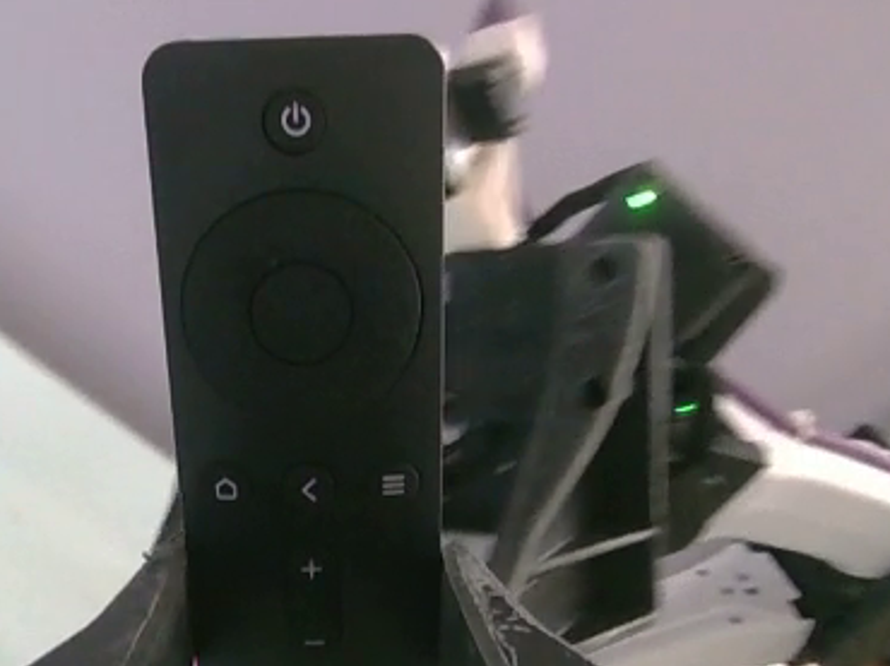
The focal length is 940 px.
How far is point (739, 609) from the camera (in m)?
0.526
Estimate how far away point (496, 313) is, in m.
0.266
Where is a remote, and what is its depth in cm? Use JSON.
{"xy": [297, 441], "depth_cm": 13.3}
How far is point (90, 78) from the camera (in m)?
0.705
